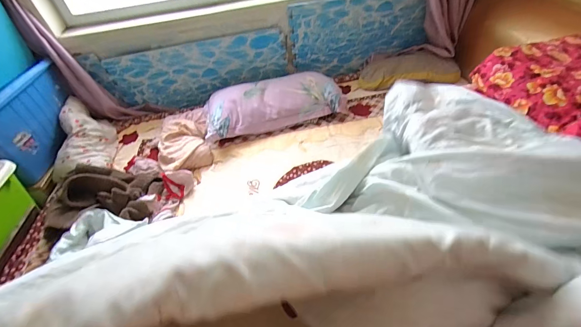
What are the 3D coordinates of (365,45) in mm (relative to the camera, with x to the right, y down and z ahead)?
(441, -693, 1754)

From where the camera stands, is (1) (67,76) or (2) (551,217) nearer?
(2) (551,217)

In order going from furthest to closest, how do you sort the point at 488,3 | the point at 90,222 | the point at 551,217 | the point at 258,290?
the point at 488,3 → the point at 90,222 → the point at 551,217 → the point at 258,290

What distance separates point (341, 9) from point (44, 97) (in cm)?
160.3

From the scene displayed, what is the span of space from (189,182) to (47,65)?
1.044 metres

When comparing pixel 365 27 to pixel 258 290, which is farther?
pixel 365 27

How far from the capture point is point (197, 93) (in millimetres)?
1872

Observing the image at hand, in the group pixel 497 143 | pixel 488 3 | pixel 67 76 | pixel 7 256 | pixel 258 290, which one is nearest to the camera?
pixel 258 290

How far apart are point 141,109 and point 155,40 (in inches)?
16.83

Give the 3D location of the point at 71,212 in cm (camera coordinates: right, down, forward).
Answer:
(-88.9, 20.1, 120.9)

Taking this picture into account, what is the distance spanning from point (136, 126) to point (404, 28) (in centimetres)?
163.8

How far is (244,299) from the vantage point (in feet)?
1.046

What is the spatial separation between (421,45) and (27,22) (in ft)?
6.801

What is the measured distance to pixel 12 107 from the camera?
1.321 metres

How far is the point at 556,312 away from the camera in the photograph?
401 mm

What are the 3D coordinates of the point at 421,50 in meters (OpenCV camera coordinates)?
(0.745, -0.643, 1.688)

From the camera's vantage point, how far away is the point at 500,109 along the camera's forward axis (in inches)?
32.49

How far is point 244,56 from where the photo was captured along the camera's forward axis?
5.594 ft

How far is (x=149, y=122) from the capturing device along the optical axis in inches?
68.76

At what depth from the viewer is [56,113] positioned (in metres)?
1.577

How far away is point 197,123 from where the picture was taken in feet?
5.162

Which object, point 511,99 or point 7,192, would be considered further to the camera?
point 7,192

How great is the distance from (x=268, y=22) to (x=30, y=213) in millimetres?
1546
